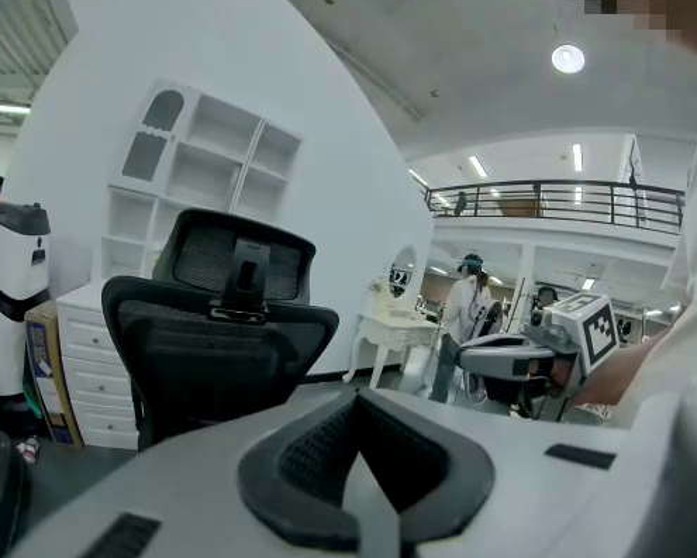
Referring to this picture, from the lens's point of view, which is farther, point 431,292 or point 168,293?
point 431,292

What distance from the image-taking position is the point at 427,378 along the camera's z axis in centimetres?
258.3

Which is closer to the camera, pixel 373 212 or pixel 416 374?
pixel 373 212

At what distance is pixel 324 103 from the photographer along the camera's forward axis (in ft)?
4.71

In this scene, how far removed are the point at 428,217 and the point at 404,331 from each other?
1534mm

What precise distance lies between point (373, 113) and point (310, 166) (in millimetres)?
998

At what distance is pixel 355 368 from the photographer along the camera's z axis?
2109 mm

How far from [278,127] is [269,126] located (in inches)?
2.12

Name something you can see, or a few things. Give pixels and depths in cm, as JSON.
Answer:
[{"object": "chair", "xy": [218, 324], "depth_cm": 37.3}]

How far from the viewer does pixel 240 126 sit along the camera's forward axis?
3.706ft

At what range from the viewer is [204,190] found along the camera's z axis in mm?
1129

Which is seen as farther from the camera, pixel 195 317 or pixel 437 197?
pixel 437 197

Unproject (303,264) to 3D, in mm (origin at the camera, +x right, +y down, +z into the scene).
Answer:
(-105, -35, 490)

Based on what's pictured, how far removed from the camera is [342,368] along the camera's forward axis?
210.5 cm

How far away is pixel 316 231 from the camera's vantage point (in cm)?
164.4

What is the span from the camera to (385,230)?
2.11m

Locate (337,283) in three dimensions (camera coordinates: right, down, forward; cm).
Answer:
(-10.0, 4.4, 187.3)

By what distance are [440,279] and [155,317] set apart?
6779mm
